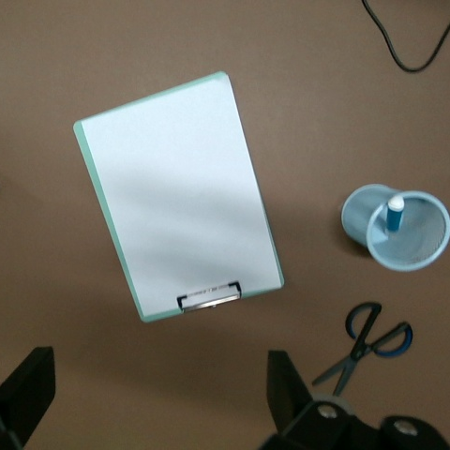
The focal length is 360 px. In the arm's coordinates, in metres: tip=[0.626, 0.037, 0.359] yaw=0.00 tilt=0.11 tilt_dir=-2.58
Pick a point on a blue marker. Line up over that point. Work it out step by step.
Blue marker: pixel (397, 202)
Spot straight below the gripper: (201, 224)
Offset right in the image ≈ 0.211 m
Offset up in the image ≈ 0.044 m
Image right, in the arm's axes = (cos(yaw), sin(yaw)) = (cos(0.00), sin(0.00)) = (1.000, 0.000)
Image up, in the arm's axes = (-sin(yaw), cos(yaw)) = (0.000, 1.000)
Move = offset right * image right + offset up * image up = 0.211 * (1.000, 0.000) + 0.044 * (0.000, 1.000) = (0.211, 0.044) m
Target = tip + move = (0.626, 0.037) + (0.211, 0.044) = (0.837, 0.081) m
Length of the move = sqrt(0.211^2 + 0.044^2) = 0.216 m
Lined up before the move (within 0.02 m)? 0.216 >= 0.02, so no
